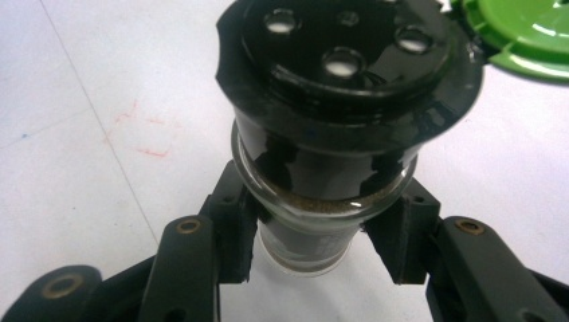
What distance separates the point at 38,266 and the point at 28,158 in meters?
0.069

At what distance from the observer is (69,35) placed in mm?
229

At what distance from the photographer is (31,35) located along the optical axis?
229 millimetres

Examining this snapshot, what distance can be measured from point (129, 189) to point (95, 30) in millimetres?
153

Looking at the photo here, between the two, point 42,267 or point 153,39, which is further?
point 153,39

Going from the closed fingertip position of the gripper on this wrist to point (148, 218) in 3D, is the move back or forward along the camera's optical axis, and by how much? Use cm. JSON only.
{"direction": "forward", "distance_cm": 4.3}

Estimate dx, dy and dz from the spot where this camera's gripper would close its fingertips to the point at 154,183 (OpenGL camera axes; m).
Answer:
(-0.082, -0.006, -0.053)

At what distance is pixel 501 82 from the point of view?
0.202 m

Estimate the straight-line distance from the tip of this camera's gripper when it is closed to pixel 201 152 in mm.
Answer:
87

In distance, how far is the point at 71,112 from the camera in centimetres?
19.2

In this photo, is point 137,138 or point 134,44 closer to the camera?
point 137,138

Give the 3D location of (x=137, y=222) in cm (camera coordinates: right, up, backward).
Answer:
(-7.8, -3.3, -15.5)

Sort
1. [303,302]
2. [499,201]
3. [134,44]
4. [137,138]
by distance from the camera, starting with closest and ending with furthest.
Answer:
1. [303,302]
2. [499,201]
3. [137,138]
4. [134,44]

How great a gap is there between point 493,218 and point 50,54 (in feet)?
1.034

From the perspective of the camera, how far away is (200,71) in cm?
20.9

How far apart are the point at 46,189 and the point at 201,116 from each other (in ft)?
0.318

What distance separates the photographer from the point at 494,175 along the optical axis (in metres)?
0.167

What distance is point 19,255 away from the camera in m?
0.147

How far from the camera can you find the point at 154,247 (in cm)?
14.8

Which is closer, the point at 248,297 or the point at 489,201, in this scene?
the point at 248,297

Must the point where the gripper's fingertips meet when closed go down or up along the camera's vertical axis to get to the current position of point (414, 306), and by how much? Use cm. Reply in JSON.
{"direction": "down", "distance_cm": 6.1}

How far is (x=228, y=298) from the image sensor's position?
13.6 cm

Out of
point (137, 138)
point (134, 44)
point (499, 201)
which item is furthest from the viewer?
point (134, 44)

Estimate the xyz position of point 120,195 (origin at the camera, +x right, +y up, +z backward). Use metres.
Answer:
(-0.092, -0.019, -0.162)

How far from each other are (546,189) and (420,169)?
0.226 ft

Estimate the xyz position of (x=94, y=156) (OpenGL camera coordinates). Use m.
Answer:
(-0.114, 0.003, -0.175)
